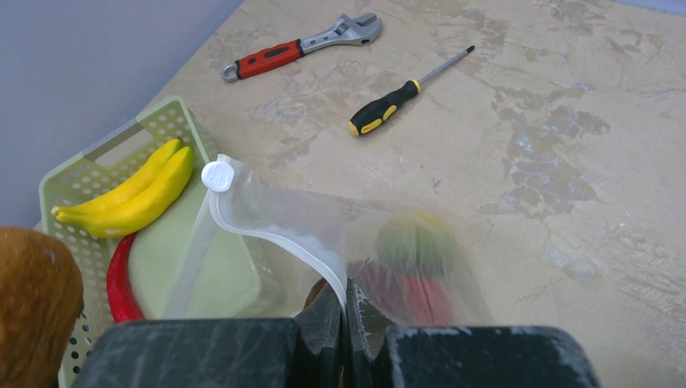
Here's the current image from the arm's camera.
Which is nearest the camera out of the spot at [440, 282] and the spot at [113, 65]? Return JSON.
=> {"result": "spot at [440, 282]"}
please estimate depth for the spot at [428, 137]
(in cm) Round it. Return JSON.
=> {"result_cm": 43}
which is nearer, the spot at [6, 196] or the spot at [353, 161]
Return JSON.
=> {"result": "spot at [353, 161]"}
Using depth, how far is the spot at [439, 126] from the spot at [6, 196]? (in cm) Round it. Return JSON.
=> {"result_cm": 62}
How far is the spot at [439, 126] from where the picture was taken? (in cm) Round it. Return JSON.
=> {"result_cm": 43}
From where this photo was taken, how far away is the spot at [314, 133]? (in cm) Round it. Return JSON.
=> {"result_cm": 47}
